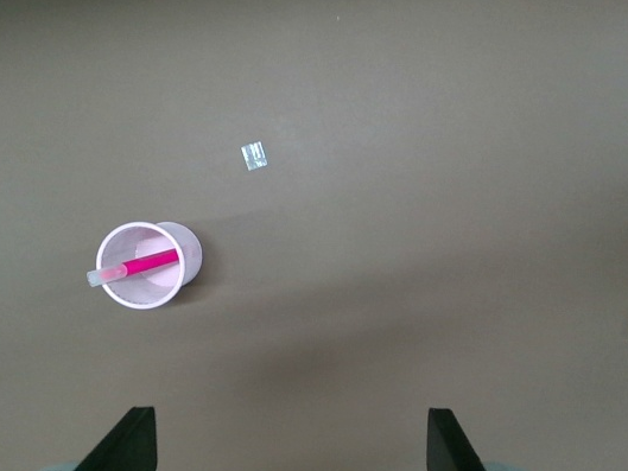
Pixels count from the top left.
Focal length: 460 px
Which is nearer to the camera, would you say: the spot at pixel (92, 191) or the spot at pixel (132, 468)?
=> the spot at pixel (132, 468)
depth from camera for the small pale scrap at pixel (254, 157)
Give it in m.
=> 0.556m
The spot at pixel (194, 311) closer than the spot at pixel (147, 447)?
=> no
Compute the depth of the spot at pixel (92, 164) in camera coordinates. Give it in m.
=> 0.555m
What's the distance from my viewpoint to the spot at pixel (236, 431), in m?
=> 0.587m
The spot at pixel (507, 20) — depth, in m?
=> 0.545m
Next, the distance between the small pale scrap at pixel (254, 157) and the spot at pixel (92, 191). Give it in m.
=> 0.200m
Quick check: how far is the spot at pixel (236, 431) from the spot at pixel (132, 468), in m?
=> 0.495m
